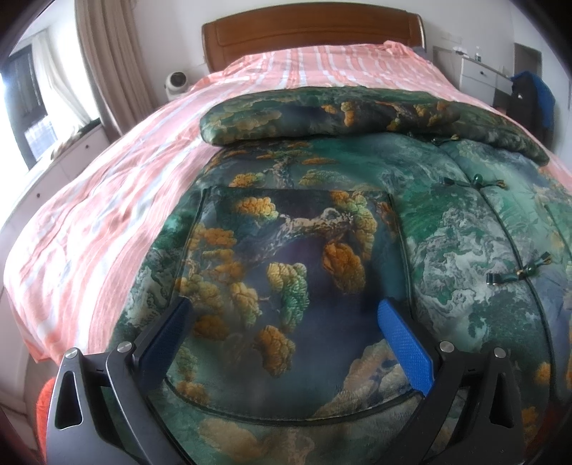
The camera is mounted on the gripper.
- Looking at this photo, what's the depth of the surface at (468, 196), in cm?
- About 12.4 cm
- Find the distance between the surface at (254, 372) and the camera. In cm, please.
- About 8.0 cm
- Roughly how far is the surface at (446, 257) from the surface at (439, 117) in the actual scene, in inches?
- About 7.6 in
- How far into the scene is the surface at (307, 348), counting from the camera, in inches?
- About 3.3 in
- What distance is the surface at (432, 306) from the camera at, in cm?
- About 8.6 cm
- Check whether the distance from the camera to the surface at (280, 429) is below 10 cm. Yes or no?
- Yes
